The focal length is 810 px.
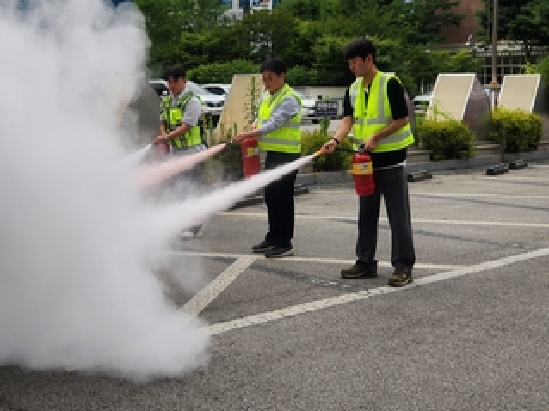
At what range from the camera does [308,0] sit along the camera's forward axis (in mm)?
49666

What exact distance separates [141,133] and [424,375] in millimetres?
3209

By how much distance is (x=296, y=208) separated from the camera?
35.8 feet

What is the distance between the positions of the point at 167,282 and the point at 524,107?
593 inches

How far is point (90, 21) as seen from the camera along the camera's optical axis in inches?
181

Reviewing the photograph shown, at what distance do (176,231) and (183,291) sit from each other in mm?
830

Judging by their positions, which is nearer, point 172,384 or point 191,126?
point 172,384

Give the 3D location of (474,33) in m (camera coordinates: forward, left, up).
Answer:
(44.36, -10.78, 9.37)

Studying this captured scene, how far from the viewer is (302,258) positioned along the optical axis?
760 cm

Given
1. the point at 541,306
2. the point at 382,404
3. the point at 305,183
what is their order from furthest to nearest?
1. the point at 305,183
2. the point at 541,306
3. the point at 382,404

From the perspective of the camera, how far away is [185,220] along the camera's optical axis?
5.64 metres

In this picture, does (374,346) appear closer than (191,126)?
Yes

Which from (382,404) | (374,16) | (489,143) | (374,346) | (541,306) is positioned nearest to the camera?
(382,404)

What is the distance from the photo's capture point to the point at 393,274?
21.8 ft

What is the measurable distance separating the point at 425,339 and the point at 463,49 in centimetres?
4333

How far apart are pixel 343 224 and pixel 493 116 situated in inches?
370

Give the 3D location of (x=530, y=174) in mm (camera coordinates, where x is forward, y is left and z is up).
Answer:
(15272, -4662, 594)

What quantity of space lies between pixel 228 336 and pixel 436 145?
38.6 ft

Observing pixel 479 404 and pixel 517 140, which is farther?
pixel 517 140

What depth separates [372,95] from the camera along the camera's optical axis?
648cm

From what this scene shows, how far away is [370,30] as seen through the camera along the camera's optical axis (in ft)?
136

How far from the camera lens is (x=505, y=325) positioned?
5.50 m

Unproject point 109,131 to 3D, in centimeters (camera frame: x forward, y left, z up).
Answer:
(470, 97, 43)
